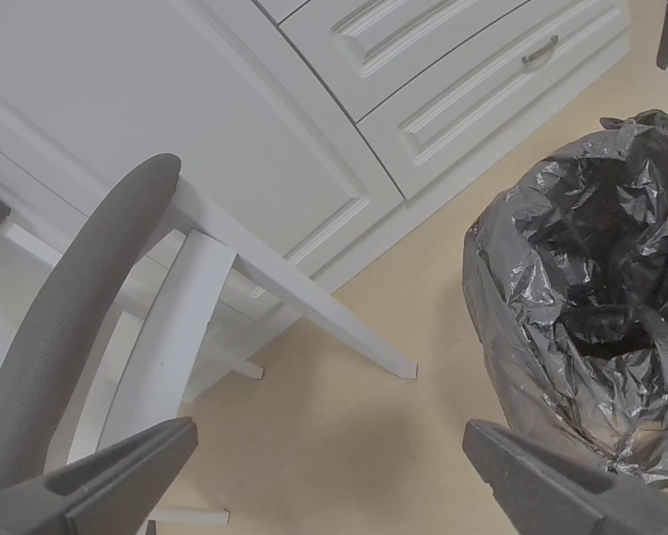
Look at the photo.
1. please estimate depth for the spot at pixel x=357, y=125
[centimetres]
Depth: 43.8 cm.
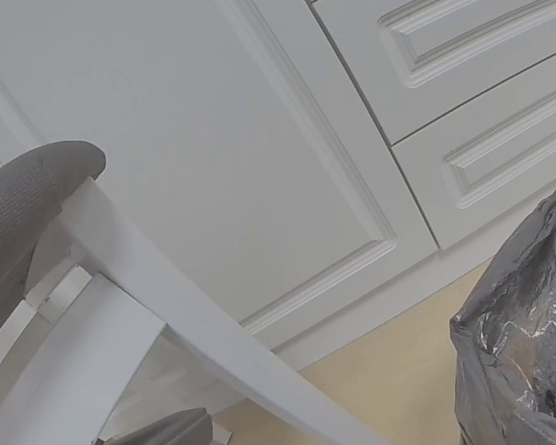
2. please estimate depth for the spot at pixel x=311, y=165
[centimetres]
Depth: 38.2 cm.
